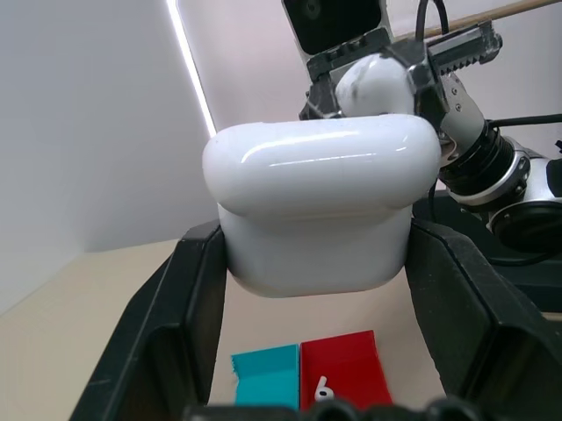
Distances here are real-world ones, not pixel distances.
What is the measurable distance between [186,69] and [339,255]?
1.165 m

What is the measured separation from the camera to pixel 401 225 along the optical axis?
8.6 centimetres

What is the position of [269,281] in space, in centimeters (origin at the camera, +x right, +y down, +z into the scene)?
(-0.3, 1.9, 9.3)

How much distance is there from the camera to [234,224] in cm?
8.6

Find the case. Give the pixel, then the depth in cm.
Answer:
(320, 206), 7.6 cm

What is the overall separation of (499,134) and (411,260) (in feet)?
0.766

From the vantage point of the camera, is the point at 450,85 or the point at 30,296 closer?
the point at 450,85

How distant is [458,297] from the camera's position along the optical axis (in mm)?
67

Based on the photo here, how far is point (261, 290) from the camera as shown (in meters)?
0.096

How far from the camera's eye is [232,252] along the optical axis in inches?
3.62

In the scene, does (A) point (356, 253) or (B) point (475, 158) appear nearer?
(A) point (356, 253)

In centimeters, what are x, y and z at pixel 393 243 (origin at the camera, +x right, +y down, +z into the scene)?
(2.9, 0.8, 8.8)

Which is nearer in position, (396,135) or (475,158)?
(396,135)

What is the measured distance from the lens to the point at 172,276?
2.72 inches

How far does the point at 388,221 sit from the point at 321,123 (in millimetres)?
29

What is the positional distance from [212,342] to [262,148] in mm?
44

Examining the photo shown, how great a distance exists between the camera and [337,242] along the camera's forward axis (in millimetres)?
87

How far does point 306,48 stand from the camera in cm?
16.5
